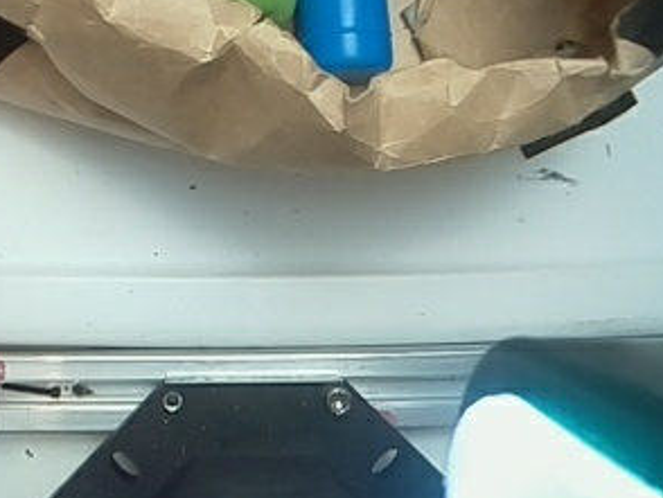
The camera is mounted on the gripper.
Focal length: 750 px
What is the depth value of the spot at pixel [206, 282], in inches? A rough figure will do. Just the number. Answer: 11
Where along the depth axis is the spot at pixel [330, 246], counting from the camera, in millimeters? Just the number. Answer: 289
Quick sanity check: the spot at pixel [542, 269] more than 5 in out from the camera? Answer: Yes.
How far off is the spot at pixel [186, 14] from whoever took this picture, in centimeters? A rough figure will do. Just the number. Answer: 16
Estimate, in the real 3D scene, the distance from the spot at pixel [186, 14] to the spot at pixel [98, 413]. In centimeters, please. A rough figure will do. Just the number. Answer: 17
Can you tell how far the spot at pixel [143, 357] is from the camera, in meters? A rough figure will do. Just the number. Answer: 0.28
